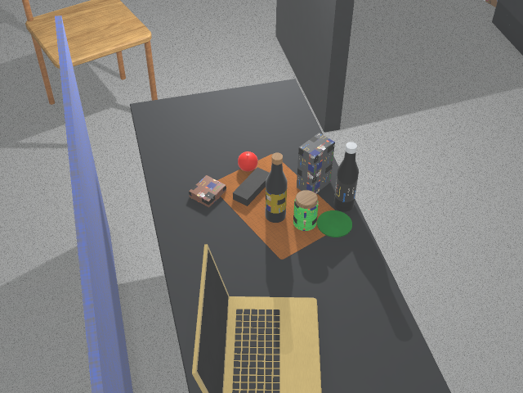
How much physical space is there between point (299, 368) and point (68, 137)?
31.38 inches

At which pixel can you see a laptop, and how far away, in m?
[254,341], 1.709 m

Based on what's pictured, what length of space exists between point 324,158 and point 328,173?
0.087 metres

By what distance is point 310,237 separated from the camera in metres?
1.964

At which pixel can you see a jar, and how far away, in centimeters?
[306, 210], 191.4 centimeters

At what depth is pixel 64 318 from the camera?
2510mm

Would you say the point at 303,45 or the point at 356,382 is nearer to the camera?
the point at 356,382

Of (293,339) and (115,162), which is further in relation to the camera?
(115,162)

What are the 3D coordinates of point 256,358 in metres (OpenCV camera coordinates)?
(-0.013, 0.390, 1.674)

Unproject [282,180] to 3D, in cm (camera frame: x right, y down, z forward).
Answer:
(5.7, -4.4, 189.8)

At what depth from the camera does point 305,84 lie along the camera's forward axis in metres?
3.411

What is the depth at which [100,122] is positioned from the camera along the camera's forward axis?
328.9cm

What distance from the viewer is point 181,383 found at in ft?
7.640

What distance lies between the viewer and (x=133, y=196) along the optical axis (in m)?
2.947

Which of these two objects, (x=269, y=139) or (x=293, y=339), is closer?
(x=293, y=339)

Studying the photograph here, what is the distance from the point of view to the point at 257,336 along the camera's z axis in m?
1.719

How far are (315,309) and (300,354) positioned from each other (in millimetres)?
141

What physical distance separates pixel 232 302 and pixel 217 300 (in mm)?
118

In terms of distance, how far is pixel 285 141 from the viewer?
225.4cm
